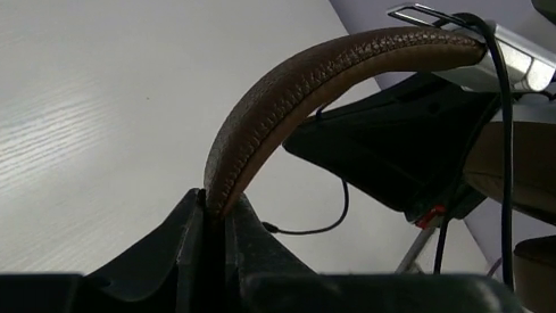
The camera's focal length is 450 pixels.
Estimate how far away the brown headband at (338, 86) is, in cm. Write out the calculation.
Actual span: about 7.8 cm
Edge pixels: (206, 167), (436, 28)
Span in pixels = sqrt((436 - 206)^2 + (167 - 28)^2) = 269 px
Distance from the camera = focal length * actual span / span in pixels = 450 * 7.8 / 269 = 13.0 cm
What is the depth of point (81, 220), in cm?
37.9
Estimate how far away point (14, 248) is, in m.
0.340
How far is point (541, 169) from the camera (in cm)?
15.1
